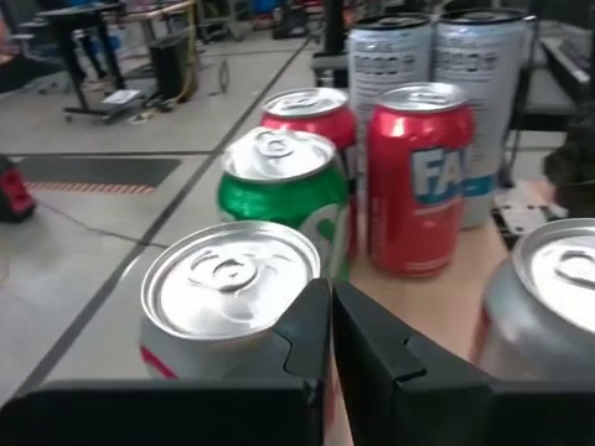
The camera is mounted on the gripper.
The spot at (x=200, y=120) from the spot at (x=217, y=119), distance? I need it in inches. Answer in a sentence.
A straight line from the spot at (x=200, y=120) to the spot at (x=217, y=119) would be 6.1 inches long.
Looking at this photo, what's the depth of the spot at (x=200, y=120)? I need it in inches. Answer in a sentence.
The picture puts the spot at (x=200, y=120) at a depth of 138.3 inches.
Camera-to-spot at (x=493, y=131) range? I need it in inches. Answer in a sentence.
The camera sees the spot at (x=493, y=131) at a depth of 11.0 inches.
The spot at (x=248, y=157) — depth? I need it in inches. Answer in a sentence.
The picture puts the spot at (x=248, y=157) at a depth of 7.2 inches.
